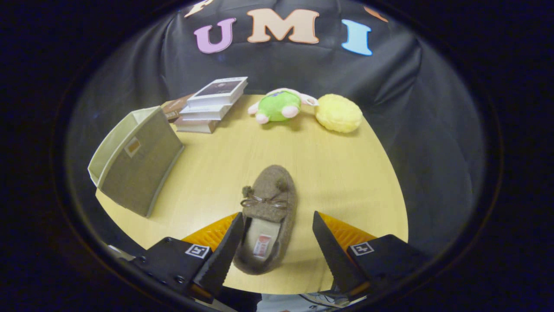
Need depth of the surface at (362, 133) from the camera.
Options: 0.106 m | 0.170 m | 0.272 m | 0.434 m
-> 0.434 m
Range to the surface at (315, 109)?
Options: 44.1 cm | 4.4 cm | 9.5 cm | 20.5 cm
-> 44.1 cm
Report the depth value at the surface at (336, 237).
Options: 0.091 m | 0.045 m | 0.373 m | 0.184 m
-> 0.091 m
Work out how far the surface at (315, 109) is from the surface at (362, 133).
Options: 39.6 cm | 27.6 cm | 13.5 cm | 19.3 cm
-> 19.3 cm
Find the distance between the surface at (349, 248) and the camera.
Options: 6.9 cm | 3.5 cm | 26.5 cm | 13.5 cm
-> 6.9 cm
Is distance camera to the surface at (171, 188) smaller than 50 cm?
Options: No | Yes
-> Yes
